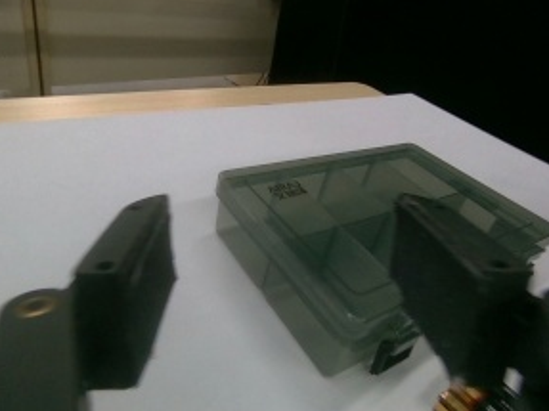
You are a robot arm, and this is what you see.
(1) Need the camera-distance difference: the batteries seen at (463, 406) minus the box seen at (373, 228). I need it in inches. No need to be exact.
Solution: -3
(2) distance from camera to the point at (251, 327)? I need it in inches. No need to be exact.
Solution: 9
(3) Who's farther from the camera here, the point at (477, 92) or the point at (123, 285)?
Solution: point at (477, 92)
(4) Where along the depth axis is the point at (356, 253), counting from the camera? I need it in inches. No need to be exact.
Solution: 10
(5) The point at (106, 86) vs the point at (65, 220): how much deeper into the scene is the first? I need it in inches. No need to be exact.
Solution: 50
